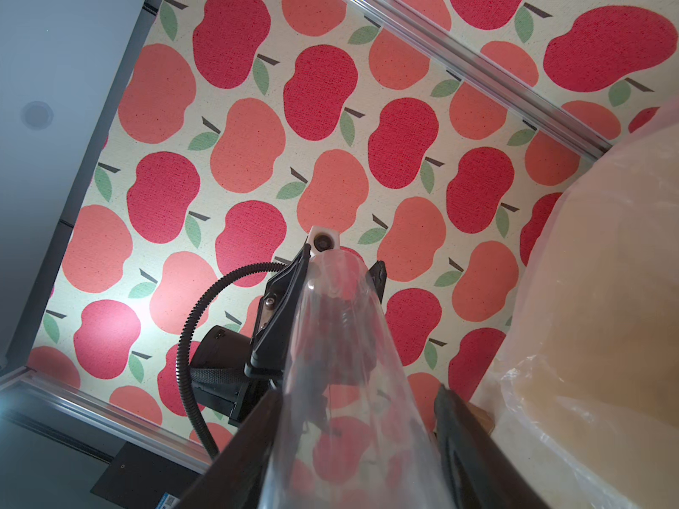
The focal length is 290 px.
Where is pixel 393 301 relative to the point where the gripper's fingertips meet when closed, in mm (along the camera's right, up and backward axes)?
(122, -53, -568)

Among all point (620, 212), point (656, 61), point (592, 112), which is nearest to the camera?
point (620, 212)

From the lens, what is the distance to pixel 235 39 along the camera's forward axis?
585mm

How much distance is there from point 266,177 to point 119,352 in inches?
20.67

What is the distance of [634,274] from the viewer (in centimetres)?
19.4

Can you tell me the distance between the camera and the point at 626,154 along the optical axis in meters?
0.188

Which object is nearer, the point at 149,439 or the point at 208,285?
the point at 208,285

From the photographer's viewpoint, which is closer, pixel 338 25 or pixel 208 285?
pixel 338 25

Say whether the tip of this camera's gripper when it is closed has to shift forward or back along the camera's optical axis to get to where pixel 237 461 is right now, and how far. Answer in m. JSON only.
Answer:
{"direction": "back", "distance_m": 0.027}

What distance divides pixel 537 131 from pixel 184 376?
2.462ft

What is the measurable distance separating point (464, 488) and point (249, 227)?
62.4 centimetres

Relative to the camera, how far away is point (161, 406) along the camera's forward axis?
0.735 meters

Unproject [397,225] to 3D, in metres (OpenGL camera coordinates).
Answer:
(0.133, 0.063, -0.636)

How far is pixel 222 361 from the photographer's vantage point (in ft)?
0.824

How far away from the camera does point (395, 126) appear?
0.602m

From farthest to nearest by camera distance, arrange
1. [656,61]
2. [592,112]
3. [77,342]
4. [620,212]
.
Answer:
[77,342] → [592,112] → [656,61] → [620,212]

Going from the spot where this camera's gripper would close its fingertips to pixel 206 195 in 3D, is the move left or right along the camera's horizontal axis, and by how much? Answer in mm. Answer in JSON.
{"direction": "left", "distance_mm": 294}

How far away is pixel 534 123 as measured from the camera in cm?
58.3

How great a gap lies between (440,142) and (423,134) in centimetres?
4.1

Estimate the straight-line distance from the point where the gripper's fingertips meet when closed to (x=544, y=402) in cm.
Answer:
15.9

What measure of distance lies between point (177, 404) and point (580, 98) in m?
1.077

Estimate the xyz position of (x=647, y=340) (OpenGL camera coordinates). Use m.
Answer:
(0.235, -0.061, -0.203)

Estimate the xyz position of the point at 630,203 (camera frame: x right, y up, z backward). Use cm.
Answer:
(20.7, 3.4, -18.8)

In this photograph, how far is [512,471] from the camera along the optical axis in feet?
0.205

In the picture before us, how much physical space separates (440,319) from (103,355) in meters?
0.800

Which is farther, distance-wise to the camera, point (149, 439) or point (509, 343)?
point (149, 439)

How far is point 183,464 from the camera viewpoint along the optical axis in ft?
2.371
